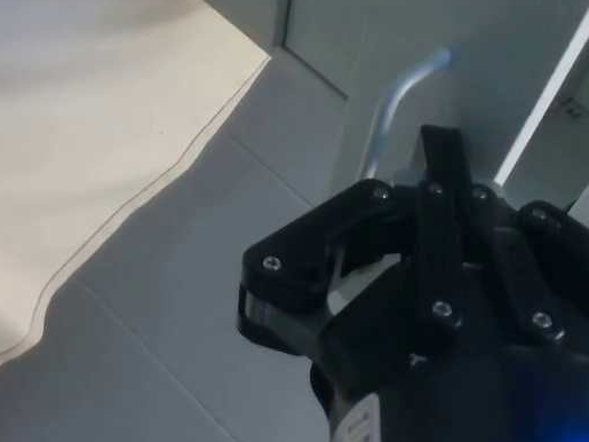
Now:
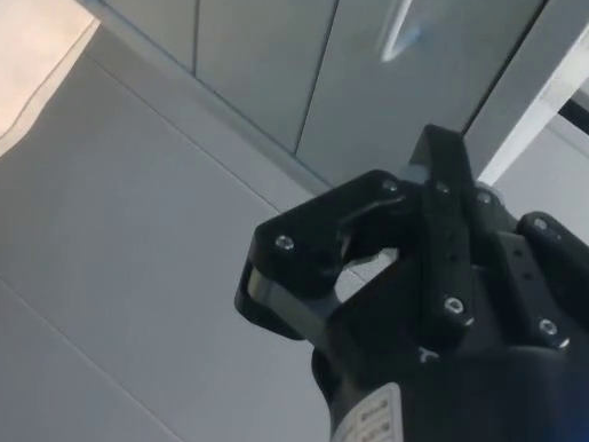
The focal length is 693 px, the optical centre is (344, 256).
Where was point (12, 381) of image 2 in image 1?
[121, 414]
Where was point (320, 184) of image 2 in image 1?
hidden
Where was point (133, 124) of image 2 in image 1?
[248, 180]
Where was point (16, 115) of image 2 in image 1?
[182, 151]
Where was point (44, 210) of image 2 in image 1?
[163, 255]
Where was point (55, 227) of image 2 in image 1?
[172, 271]
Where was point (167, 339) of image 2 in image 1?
[266, 382]
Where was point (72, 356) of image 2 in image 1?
[178, 393]
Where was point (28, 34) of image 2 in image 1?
[202, 82]
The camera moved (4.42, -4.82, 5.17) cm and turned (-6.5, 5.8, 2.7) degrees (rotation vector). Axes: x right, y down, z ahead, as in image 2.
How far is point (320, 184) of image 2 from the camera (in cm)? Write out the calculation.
Match in image 1: hidden, so can't triangulate
Estimated depth: about 39.9 cm
